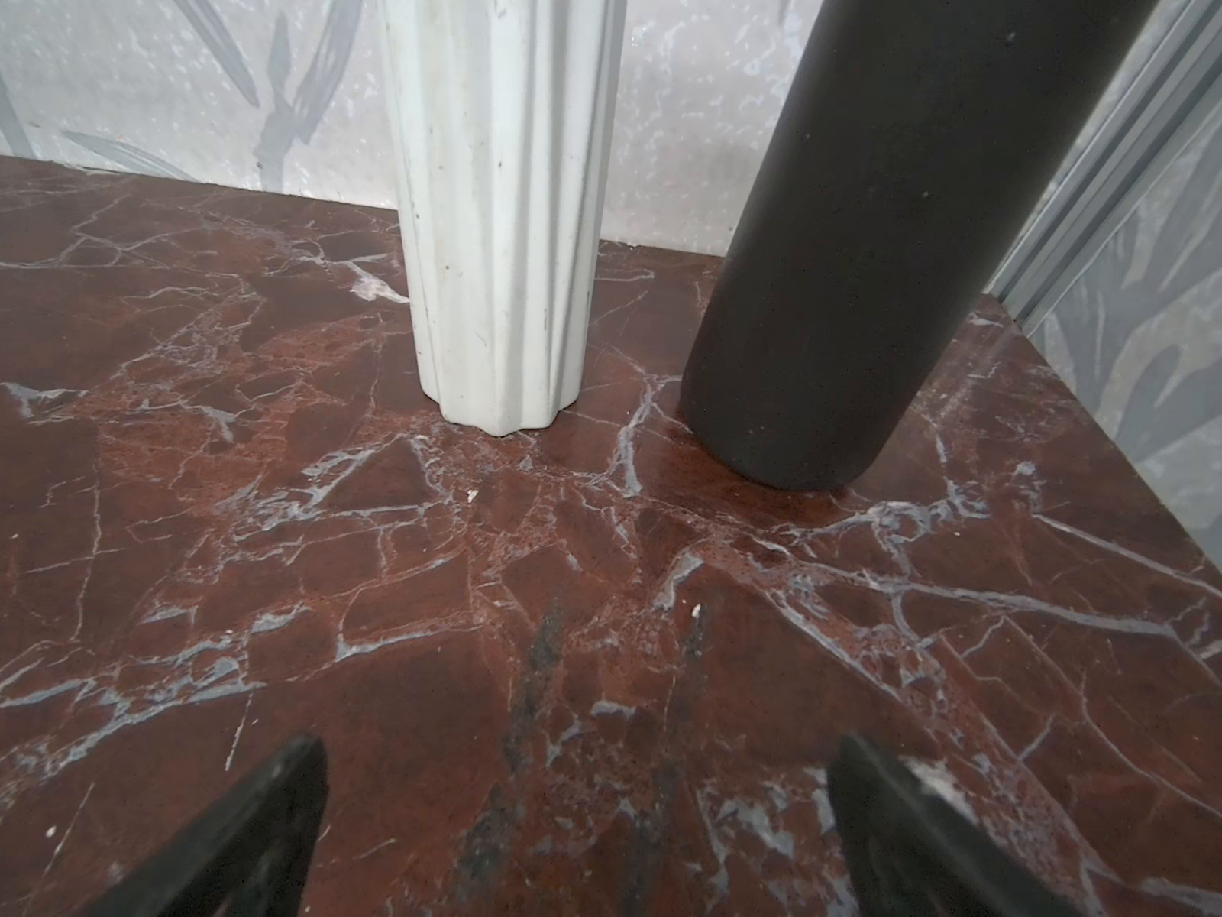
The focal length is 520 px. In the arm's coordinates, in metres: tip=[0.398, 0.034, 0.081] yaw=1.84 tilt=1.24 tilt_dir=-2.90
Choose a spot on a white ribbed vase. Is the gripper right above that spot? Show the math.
White ribbed vase: pixel (502, 71)
Where the gripper would land: (544, 845)
Offset right in the image ~ -0.023 m
Offset up in the image ~ 0.146 m
Image right, in the arm's axes = (cos(yaw), sin(yaw)) = (cos(1.84), sin(1.84)) = (-0.266, 0.964)
Image up, in the arm's axes = (-sin(yaw), cos(yaw)) = (-0.964, -0.266)
Move = offset right * image right + offset up * image up = -0.023 * (-0.266, 0.964) + 0.146 * (-0.964, -0.266) = (-0.135, -0.061) m
Target = tip + move = (0.398, 0.034) + (-0.135, -0.061) = (0.263, -0.027) m
Length of the move = sqrt((-0.135)**2 + (-0.061)**2) = 0.148 m
Lined up (within 0.02 m)? 0.148 >= 0.02, so no
